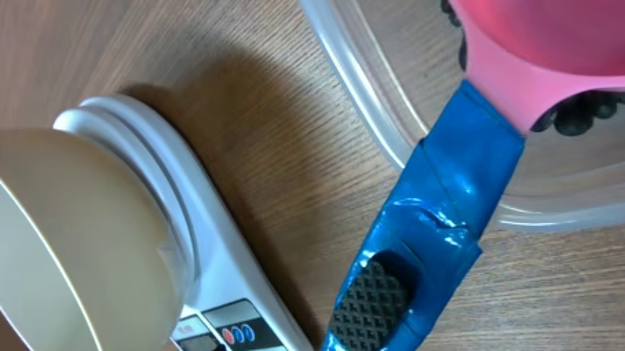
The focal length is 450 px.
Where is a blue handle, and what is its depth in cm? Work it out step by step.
Pixel: (443, 200)
Edge pixels: (376, 220), (468, 270)
Size in pixels = √((468 - 376)² + (270 - 220)²) = 105 px
Physical size ≈ 2.4 cm
Distance = focal length × physical size / size in pixels = 450 × 2.4 / 105 = 10.3 cm
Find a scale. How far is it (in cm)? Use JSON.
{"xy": [234, 315], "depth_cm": 29.1}
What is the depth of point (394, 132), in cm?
10.5
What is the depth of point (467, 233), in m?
0.095
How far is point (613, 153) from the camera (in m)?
0.149
